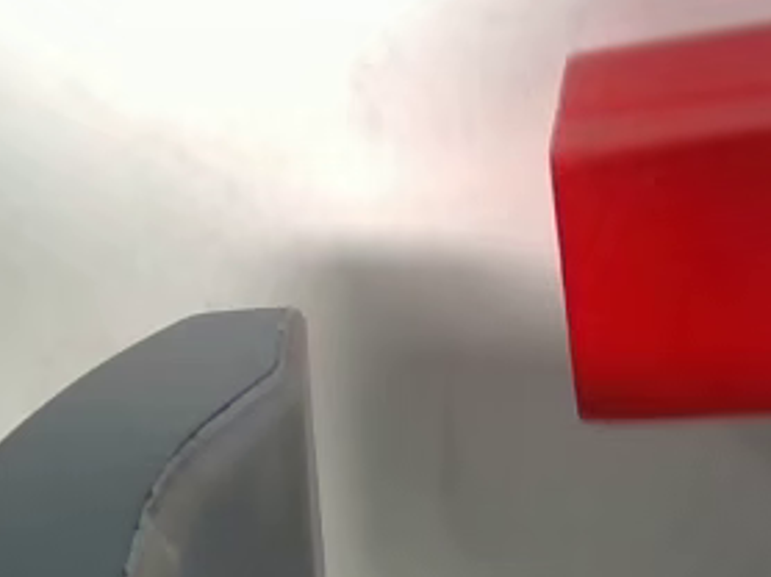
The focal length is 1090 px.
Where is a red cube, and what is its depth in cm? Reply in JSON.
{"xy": [736, 214], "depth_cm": 12.9}
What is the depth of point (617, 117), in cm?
13.4
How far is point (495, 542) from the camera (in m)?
0.216
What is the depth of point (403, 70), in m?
0.167
